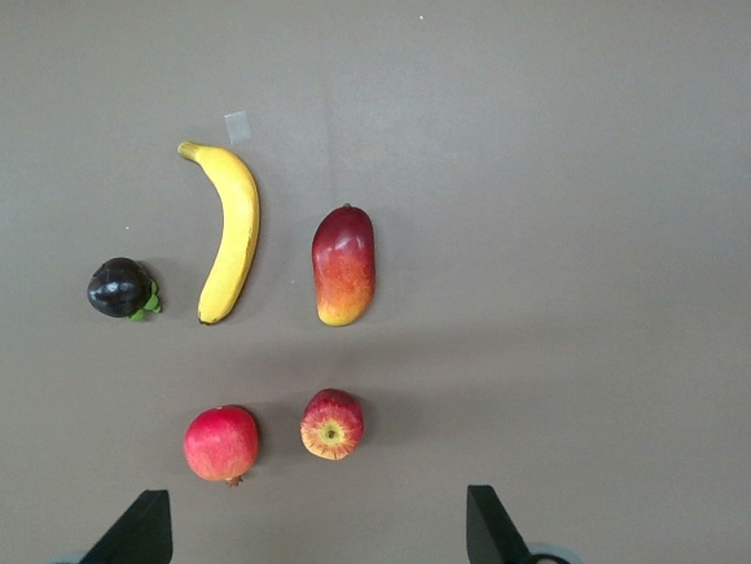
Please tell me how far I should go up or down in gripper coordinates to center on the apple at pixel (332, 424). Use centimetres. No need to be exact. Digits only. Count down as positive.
9
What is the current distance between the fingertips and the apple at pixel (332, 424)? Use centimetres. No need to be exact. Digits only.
35
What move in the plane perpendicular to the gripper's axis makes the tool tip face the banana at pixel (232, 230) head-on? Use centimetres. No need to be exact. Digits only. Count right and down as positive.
-11, -11
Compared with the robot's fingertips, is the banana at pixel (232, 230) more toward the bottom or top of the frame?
top
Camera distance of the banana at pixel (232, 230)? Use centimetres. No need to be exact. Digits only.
51
